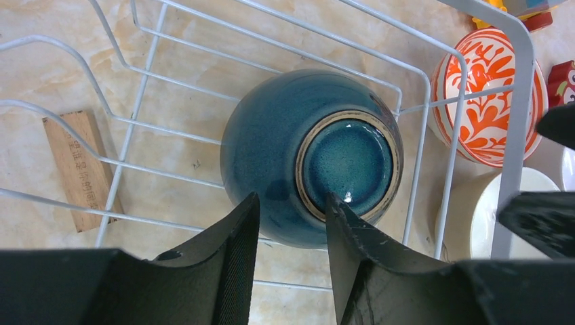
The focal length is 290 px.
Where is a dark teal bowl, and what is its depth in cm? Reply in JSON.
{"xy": [285, 145], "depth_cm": 14.5}
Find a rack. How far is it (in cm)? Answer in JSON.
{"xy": [120, 162], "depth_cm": 17.9}
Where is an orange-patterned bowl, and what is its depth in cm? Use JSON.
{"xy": [485, 120], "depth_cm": 28.2}
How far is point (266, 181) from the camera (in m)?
0.15
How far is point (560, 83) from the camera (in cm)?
32.2
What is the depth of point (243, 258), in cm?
9.6
